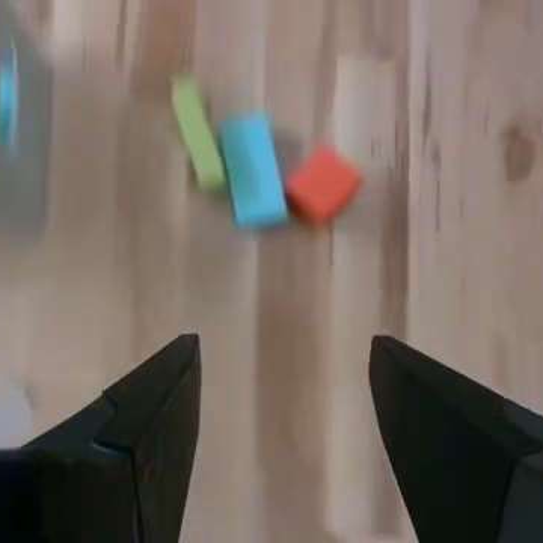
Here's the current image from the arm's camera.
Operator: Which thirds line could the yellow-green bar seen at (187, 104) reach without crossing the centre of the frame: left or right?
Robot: left
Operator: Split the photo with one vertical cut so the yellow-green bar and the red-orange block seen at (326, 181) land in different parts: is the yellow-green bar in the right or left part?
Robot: left
